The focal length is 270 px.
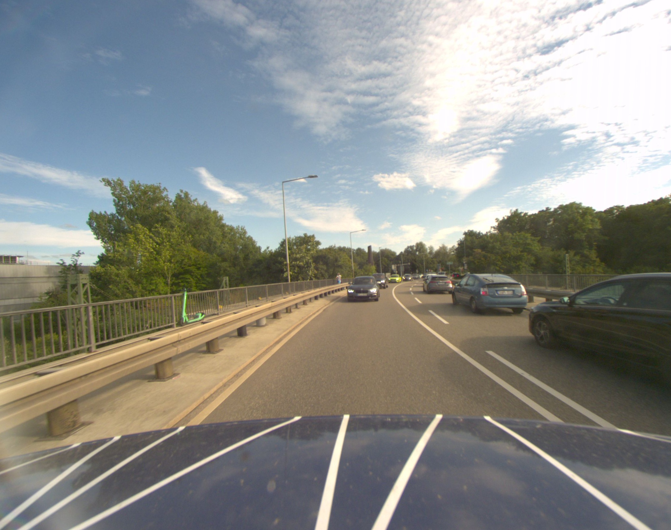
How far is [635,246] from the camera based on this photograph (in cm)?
5405

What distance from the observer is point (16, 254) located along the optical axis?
79100 mm

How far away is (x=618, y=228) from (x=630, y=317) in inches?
3343

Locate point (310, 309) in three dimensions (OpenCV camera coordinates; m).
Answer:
(-1.14, 2.04, 12.59)

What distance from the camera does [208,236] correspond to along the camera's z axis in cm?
6216

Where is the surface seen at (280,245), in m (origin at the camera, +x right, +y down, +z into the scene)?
(-8.94, -3.12, 45.64)

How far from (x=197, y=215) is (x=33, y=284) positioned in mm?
52991

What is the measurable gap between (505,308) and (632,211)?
3020 inches

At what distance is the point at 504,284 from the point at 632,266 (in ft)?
235

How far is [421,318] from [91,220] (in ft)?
252

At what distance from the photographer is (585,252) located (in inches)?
2242

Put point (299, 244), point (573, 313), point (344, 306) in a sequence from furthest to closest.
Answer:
1. point (299, 244)
2. point (344, 306)
3. point (573, 313)

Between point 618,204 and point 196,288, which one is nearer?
point 196,288

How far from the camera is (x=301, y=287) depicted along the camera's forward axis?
72.0 feet

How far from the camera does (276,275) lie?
45193mm

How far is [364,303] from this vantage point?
1528cm

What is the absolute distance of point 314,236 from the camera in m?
48.0

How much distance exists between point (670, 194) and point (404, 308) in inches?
3531

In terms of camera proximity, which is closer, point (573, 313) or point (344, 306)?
point (573, 313)

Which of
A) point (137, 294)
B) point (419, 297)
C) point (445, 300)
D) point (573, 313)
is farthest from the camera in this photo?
point (137, 294)

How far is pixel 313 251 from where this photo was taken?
42.5 metres

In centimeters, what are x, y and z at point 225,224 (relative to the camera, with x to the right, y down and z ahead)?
(-2898, -1056, 7418)

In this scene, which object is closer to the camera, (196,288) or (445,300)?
(445,300)
